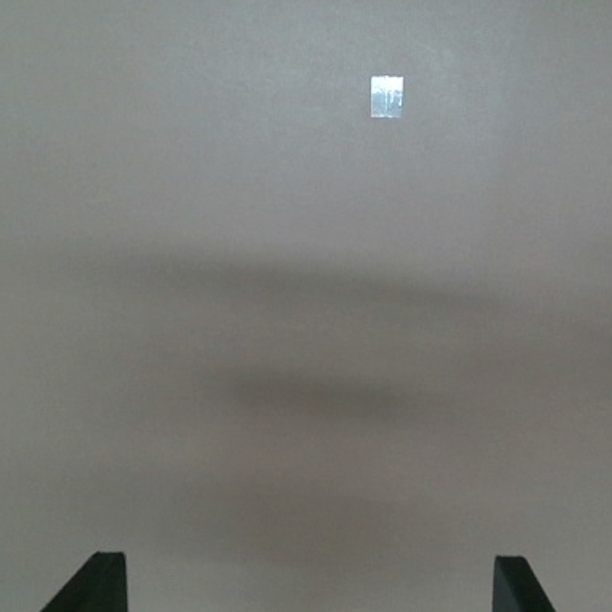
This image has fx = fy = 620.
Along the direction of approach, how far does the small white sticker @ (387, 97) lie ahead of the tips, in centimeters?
Estimated 33 cm.
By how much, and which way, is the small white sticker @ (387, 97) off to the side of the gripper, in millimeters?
Should be 37 mm to the right.
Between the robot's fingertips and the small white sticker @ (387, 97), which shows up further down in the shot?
The robot's fingertips are further down in the shot.
